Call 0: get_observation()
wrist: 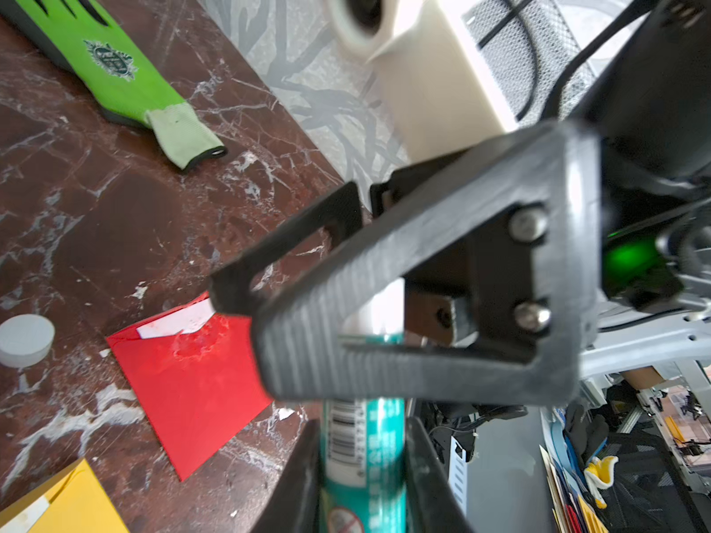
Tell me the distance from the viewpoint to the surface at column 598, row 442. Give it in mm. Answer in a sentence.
By my estimate, the surface at column 598, row 442 is 667 millimeters from the camera.
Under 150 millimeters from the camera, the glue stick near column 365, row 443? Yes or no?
yes
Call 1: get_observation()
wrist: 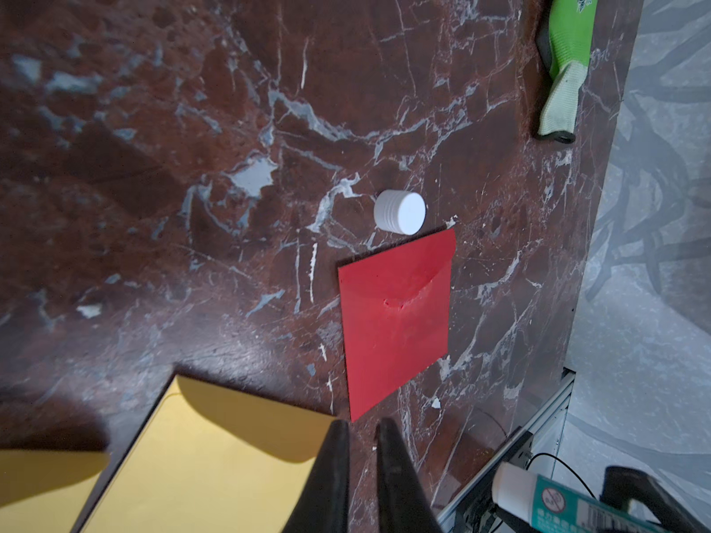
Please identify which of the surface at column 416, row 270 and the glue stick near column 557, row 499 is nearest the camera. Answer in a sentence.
Of the two, the surface at column 416, row 270 and the glue stick near column 557, row 499, the one nearest the camera is the glue stick near column 557, row 499.
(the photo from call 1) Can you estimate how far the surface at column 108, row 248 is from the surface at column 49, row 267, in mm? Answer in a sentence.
Measured point to point, the surface at column 49, row 267 and the surface at column 108, row 248 are 17 millimeters apart.
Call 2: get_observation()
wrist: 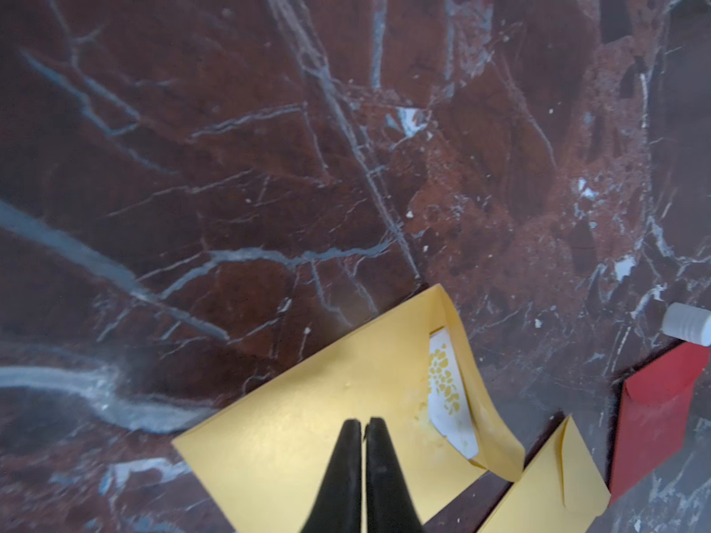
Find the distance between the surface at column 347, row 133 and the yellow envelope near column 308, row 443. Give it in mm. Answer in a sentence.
Taking depth into account, the surface at column 347, row 133 and the yellow envelope near column 308, row 443 are 111 millimeters apart.
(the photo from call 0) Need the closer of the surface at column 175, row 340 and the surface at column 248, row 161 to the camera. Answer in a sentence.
Of the surface at column 175, row 340 and the surface at column 248, row 161, the lower depth value goes to the surface at column 175, row 340.
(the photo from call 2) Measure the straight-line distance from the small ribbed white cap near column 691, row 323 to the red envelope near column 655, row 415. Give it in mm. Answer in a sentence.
The 3D distance between the small ribbed white cap near column 691, row 323 and the red envelope near column 655, row 415 comes to 75 millimeters.
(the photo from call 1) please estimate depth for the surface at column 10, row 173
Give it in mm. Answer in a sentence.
The estimated depth of the surface at column 10, row 173 from the camera is 93 millimeters.
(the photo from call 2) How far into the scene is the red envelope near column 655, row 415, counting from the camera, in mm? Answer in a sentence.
The distance between the lens and the red envelope near column 655, row 415 is 225 millimeters.
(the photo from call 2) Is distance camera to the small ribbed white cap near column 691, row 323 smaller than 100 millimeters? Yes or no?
no
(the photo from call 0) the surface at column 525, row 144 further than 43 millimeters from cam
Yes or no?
yes
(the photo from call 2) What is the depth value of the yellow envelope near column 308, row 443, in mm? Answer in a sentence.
Looking through the camera, the yellow envelope near column 308, row 443 is about 118 millimeters away.
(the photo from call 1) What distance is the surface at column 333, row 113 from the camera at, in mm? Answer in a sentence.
The surface at column 333, row 113 is at a depth of 155 millimeters.
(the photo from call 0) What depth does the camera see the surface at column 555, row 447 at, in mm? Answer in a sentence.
By my estimate, the surface at column 555, row 447 is 654 millimeters from the camera.
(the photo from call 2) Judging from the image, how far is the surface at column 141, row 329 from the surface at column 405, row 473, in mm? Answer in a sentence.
The Euclidean distance from the surface at column 141, row 329 to the surface at column 405, row 473 measures 123 millimeters.
